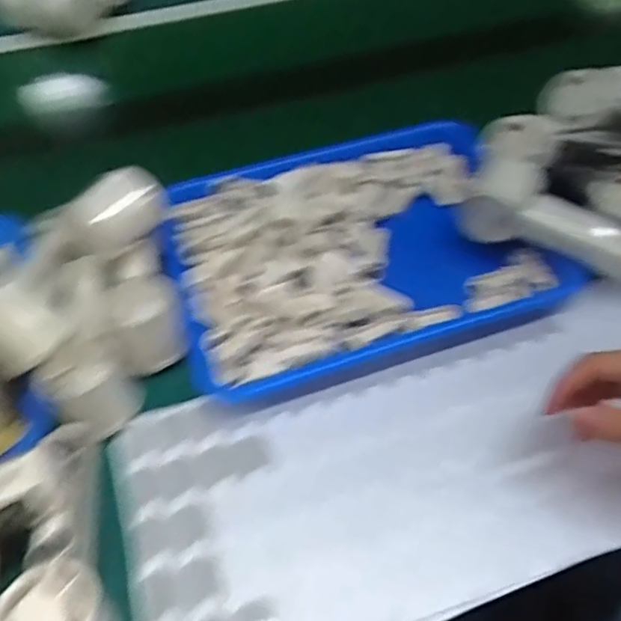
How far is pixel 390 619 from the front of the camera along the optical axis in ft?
1.201

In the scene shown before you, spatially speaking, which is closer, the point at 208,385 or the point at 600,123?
the point at 208,385

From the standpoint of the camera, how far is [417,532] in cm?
39.9

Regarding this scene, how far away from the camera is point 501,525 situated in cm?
40.0

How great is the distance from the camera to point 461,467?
424 millimetres

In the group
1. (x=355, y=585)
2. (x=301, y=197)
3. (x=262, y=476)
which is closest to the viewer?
(x=355, y=585)

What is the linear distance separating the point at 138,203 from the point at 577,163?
387mm

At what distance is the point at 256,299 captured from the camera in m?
0.493

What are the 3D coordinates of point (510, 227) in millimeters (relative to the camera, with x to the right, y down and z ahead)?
(173, -72, 498)

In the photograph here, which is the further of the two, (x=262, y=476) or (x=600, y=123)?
(x=600, y=123)

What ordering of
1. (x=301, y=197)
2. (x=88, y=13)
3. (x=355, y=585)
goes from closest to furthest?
1. (x=355, y=585)
2. (x=301, y=197)
3. (x=88, y=13)

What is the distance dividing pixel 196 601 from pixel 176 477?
85 millimetres

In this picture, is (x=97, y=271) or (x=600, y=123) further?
(x=600, y=123)

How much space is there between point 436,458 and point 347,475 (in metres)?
0.068

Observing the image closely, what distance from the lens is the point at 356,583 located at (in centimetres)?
38.0

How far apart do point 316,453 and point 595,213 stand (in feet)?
1.034

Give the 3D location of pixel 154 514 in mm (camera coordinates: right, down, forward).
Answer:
(-109, 143, 402)

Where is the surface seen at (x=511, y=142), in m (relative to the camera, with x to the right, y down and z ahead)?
(0.186, -0.155, 0.533)

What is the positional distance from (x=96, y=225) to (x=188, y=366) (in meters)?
0.136

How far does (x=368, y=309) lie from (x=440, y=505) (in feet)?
0.542

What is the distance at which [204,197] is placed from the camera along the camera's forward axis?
21.77 inches

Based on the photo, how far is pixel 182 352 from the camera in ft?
1.528

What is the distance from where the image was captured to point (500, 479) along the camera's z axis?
1.372 ft
